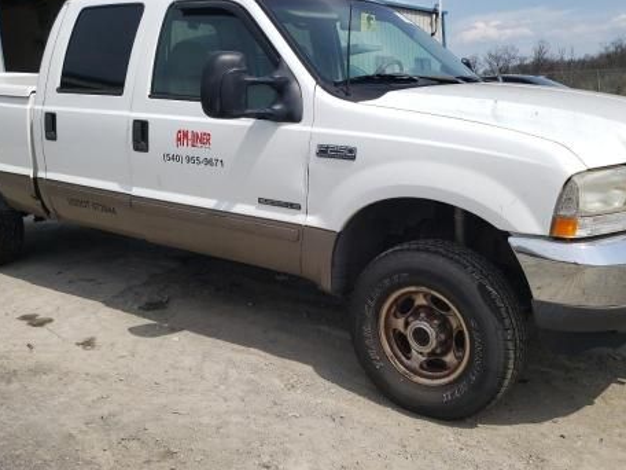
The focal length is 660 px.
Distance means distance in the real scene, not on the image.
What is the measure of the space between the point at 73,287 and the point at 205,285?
0.99 meters

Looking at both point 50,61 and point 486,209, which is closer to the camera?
point 486,209

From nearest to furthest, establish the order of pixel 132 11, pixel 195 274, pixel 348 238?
pixel 348 238, pixel 132 11, pixel 195 274

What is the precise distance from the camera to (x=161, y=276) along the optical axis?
517 cm

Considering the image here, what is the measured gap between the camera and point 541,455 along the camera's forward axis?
2.84 m

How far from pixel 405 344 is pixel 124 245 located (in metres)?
3.63

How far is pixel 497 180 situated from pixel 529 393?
1.26 m

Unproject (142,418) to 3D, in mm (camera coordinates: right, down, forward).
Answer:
(-799, 856, 3133)

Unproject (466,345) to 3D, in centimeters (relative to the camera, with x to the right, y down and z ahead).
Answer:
(69, 50, 298)

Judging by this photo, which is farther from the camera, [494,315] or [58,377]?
[58,377]

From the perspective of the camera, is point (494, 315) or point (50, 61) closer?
point (494, 315)

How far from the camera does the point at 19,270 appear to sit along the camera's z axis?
5434 mm

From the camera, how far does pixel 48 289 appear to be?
16.3 feet

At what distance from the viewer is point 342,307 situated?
4.57 meters

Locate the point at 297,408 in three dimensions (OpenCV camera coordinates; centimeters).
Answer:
(-8, 84, 322)

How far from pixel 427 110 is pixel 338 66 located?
72 cm

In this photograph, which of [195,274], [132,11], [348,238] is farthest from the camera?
[195,274]

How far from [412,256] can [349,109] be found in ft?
2.52

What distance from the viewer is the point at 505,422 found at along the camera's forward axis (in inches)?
123

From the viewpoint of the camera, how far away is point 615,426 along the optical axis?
10.0ft

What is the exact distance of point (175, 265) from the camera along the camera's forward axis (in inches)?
213

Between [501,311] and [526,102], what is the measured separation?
103cm

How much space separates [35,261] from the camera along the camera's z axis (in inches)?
222
